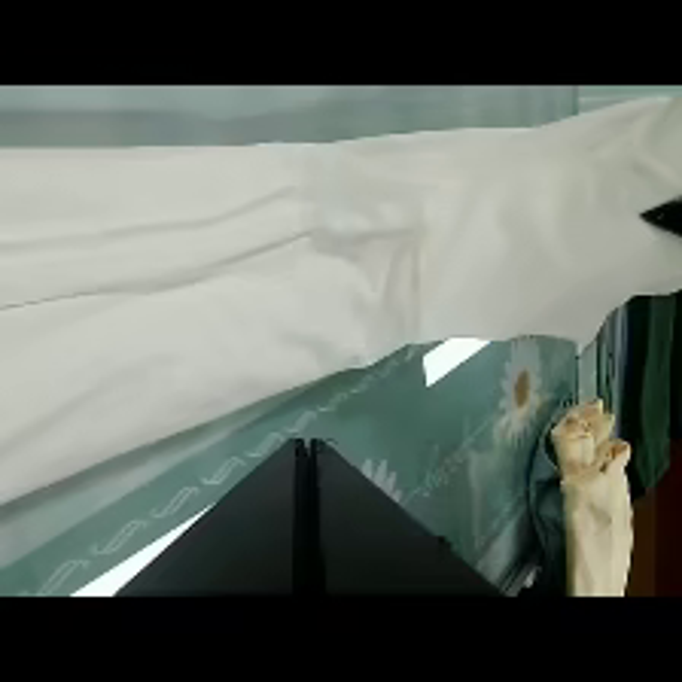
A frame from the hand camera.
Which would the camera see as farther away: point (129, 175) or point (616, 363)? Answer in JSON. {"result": "point (616, 363)"}
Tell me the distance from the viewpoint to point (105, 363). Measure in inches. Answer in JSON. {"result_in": 12.8}
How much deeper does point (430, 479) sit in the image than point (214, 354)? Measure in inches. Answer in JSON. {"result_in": 8.5}
